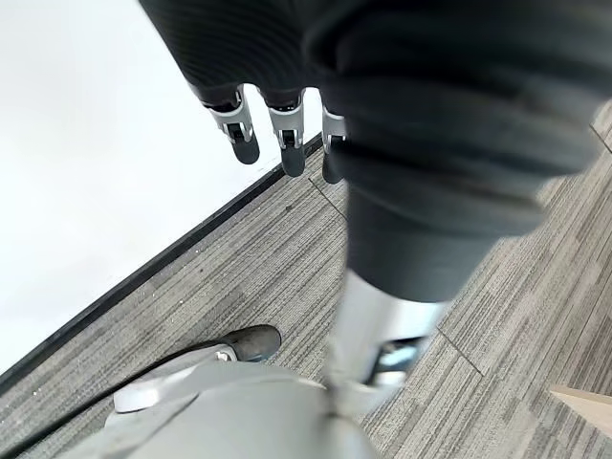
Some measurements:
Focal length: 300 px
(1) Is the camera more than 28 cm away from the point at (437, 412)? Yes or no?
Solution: yes
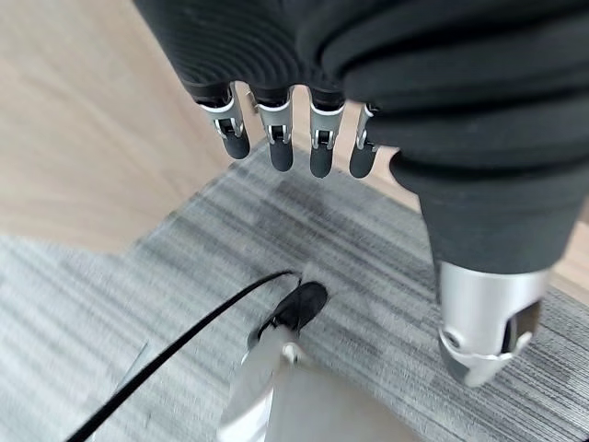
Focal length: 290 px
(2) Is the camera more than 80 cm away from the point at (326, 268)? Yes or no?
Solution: no
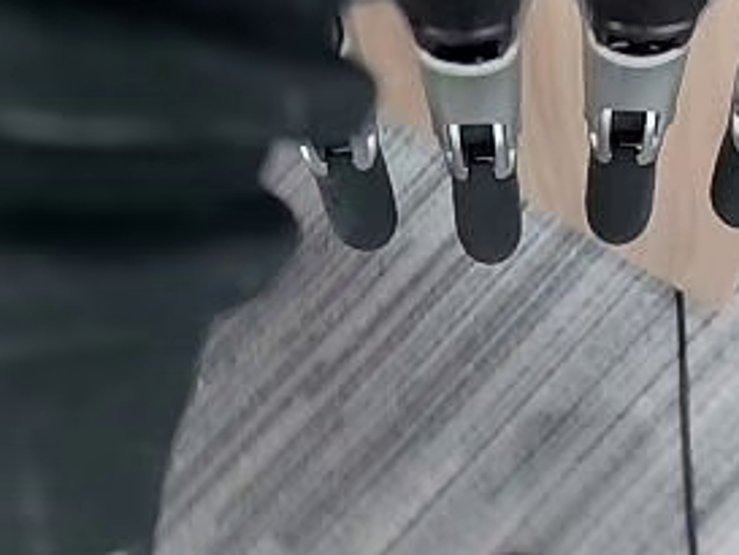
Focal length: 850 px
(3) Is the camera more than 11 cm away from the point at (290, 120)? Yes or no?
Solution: no
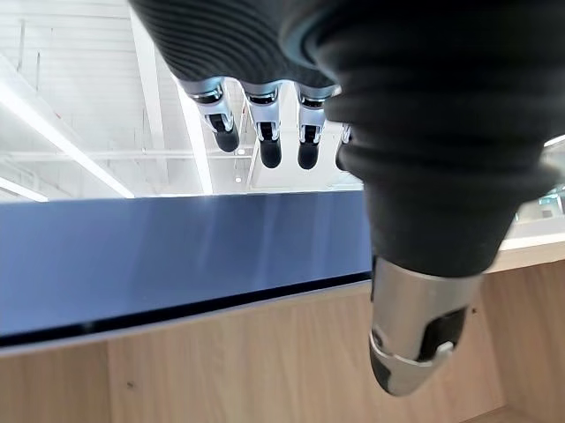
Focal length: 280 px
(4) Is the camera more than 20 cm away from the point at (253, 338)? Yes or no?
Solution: yes
